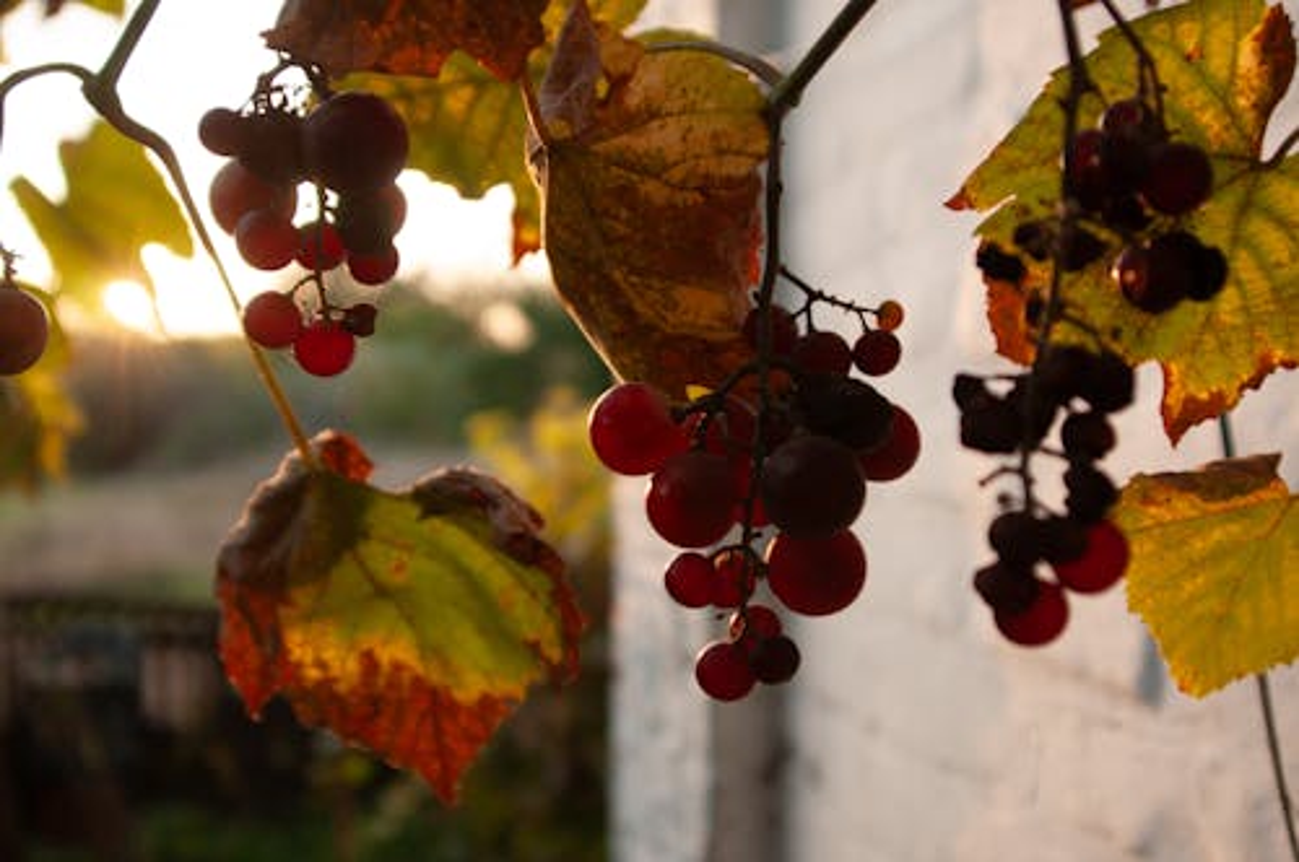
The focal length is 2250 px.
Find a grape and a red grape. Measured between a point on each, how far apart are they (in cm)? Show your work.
Grape: at (354, 141), depth ~ 33.6 cm
Red grape: at (811, 486), depth ~ 30.2 cm
Difference across the image ~ 8.3 cm
Depth difference = 33.6 - 30.2 = 3.4 cm
Total distance = sqrt(difference across the image**2 + depth difference**2) = sqrt(8.3**2 + 3.4**2) = 9.0 cm
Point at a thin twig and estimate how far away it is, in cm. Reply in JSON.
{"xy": [723, 53], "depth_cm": 35.8}
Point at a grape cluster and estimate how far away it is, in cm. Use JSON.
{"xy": [767, 481], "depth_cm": 30.6}
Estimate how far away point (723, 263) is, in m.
0.35
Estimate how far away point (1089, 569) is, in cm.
29.6
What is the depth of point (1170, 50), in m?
0.36
